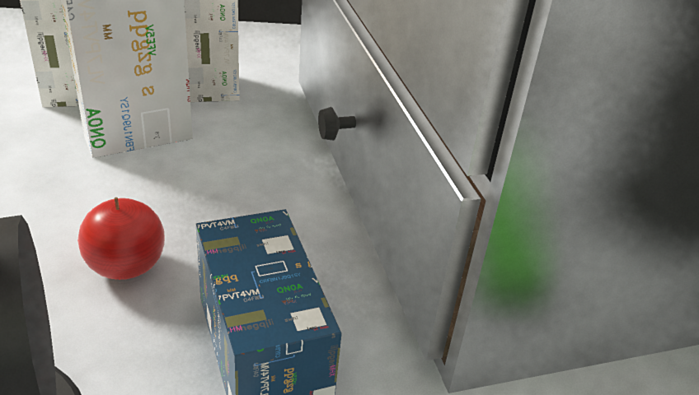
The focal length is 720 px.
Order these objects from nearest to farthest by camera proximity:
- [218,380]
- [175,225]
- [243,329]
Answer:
[243,329] < [218,380] < [175,225]

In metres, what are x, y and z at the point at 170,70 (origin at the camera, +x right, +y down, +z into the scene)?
(-0.163, -0.116, 0.655)

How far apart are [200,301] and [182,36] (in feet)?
0.81

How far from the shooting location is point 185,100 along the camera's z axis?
68.1 centimetres

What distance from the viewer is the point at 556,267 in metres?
0.44

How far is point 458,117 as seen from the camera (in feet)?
1.32

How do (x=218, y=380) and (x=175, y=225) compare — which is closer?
(x=218, y=380)

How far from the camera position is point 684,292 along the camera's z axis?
49.7 cm

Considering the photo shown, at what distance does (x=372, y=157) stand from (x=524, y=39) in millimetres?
221

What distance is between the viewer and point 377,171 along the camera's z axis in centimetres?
55.2

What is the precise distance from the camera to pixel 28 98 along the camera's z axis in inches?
29.34

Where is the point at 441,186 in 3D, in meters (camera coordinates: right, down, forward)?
(0.055, -0.007, 0.436)

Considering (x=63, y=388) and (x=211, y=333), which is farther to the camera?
(x=211, y=333)

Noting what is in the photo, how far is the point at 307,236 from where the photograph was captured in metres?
0.61

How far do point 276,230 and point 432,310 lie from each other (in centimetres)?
11.9

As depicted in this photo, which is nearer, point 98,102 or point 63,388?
point 63,388

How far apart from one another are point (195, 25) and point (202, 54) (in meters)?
0.03

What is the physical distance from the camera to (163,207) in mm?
624

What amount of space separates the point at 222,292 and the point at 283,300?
38 mm

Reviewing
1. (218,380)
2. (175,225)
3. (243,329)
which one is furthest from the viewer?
(175,225)

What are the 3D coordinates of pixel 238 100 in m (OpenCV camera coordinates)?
(-0.119, -0.104, 0.775)

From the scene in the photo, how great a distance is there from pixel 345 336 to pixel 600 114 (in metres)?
0.25

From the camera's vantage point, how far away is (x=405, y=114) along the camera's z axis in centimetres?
48.2
